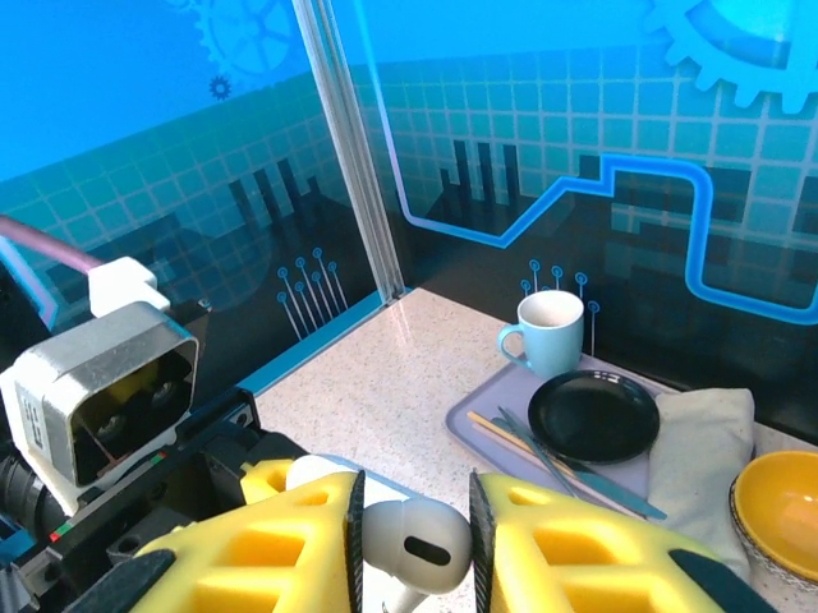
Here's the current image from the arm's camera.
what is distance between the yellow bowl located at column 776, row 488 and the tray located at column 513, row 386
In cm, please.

31.1 centimetres

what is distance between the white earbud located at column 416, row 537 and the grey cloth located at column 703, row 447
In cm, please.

54.1 centimetres

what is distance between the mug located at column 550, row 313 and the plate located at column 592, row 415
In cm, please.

14.5 centimetres

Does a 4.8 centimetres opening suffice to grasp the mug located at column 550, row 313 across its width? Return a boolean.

false

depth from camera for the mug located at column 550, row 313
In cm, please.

67.7 centimetres

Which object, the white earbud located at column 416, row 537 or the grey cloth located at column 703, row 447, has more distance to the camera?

the grey cloth

